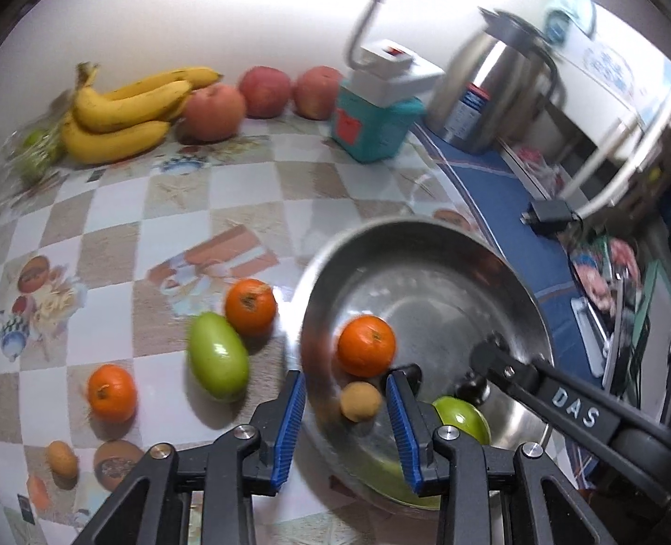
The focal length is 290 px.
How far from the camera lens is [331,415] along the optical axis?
0.513 ft

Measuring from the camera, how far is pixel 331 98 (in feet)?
1.049

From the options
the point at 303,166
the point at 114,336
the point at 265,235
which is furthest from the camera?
the point at 303,166

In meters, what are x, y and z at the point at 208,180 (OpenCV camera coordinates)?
(-0.122, -0.092, 0.248)

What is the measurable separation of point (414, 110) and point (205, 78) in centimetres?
24.8

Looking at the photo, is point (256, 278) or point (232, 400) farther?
point (256, 278)

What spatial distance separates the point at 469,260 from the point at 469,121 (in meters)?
0.276

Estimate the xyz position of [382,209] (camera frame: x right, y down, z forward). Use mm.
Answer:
(46, -62, 276)

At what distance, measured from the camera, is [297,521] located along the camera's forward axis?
0.407 ft

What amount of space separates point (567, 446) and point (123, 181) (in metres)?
0.536

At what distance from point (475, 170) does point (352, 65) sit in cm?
28.1

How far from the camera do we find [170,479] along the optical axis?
50mm

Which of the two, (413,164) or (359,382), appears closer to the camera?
(359,382)

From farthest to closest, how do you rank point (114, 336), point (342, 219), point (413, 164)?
point (413, 164)
point (342, 219)
point (114, 336)

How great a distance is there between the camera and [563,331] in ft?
0.850

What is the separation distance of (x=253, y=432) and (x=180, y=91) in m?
0.340

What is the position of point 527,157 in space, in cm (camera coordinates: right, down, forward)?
(39.4, -25.2, 46.5)

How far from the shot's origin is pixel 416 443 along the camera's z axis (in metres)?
0.067

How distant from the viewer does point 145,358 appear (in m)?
0.156

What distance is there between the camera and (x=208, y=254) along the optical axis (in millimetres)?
208

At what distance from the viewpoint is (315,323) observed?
179 millimetres

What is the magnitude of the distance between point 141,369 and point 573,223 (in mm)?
580

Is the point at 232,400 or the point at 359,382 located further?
the point at 359,382
